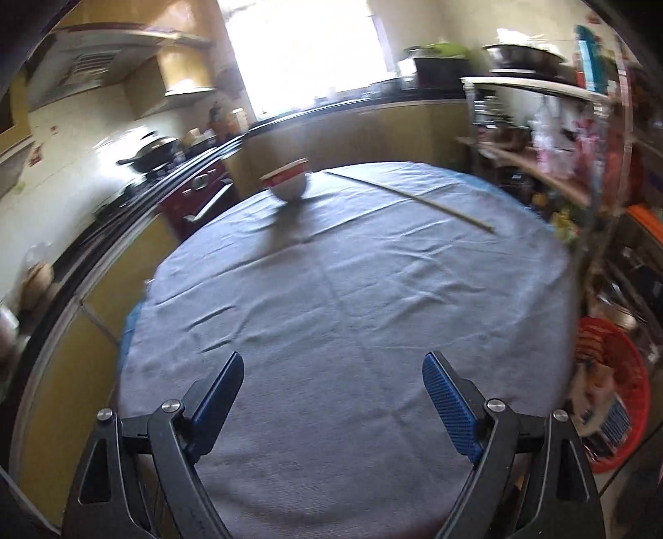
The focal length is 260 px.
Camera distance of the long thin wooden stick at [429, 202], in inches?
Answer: 18.1 inches.
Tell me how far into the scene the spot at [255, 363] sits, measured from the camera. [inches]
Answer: 11.4 inches or so.
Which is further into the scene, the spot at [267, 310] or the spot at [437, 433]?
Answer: The spot at [267, 310], it's more distant.
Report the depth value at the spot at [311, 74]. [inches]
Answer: Approximately 59.5 inches.
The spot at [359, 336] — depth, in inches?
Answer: 11.2 inches from the camera.
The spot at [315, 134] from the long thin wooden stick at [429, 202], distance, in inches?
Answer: They're about 48.3 inches apart.
